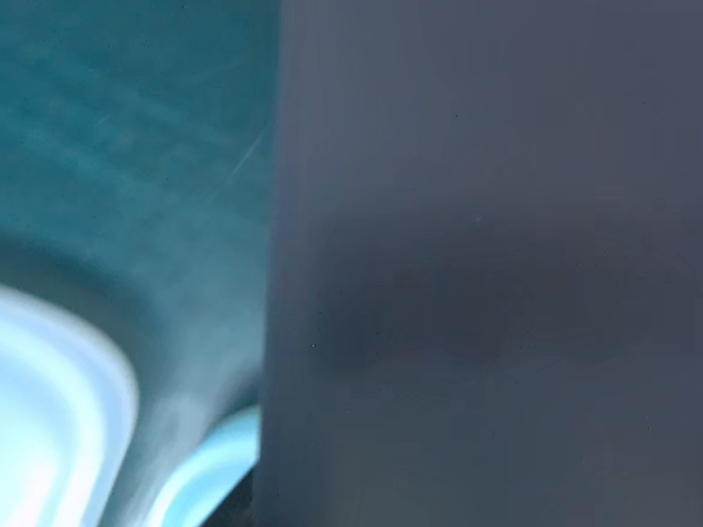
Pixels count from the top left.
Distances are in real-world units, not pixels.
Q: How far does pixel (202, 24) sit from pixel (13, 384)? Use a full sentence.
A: Between pixel (13, 384) and pixel (202, 24), the distance is 0.083 meters.
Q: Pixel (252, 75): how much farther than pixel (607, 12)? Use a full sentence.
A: The difference in camera distance, pixel (252, 75) minus pixel (607, 12), is 0.078 meters.
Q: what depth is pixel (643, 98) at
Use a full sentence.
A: The distance from the camera to pixel (643, 98) is 0.076 meters.
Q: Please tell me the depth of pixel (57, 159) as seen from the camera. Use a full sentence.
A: Relative to the camera, pixel (57, 159) sits at a depth of 0.163 meters.
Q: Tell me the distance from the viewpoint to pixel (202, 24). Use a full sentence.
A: The picture puts pixel (202, 24) at a depth of 0.155 meters.
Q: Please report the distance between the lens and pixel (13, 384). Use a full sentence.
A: In camera coordinates, pixel (13, 384) has a depth of 0.157 meters.
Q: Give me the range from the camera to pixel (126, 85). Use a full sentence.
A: The z-distance from the camera to pixel (126, 85) is 0.159 meters.
